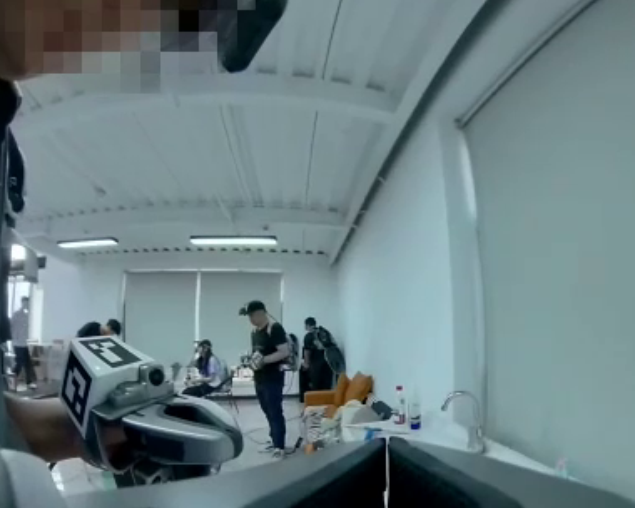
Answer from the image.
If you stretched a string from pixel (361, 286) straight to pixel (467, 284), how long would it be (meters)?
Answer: 1.82
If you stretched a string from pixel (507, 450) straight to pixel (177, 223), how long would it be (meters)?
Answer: 3.76
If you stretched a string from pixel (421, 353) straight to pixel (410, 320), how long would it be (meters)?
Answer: 0.26
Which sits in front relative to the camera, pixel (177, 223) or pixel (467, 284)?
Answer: pixel (467, 284)
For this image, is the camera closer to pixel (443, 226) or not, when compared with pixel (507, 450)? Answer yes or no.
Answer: no
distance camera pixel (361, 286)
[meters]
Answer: 2.90
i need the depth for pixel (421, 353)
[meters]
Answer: 1.32
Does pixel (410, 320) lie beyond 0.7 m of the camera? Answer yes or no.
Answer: yes
